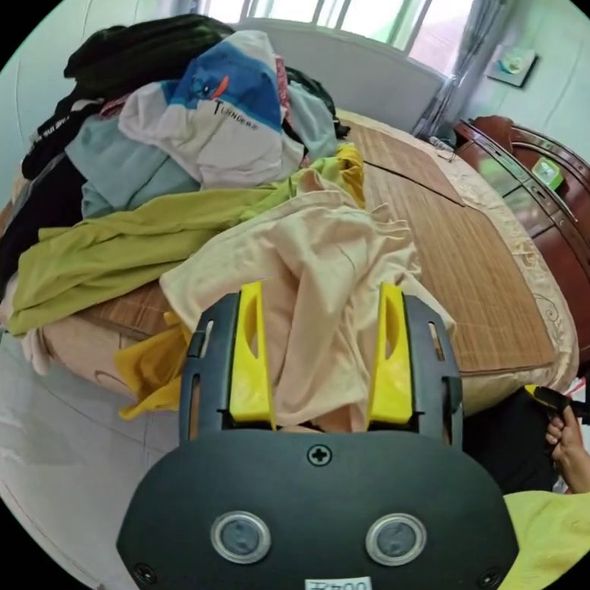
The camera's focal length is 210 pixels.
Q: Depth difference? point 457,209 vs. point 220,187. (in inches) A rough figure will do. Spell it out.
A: Fifteen inches
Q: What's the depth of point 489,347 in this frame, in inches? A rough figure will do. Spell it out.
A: Seventeen inches
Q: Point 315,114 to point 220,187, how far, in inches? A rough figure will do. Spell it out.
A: Nineteen inches
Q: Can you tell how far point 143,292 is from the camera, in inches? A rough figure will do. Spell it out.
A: Fifteen inches
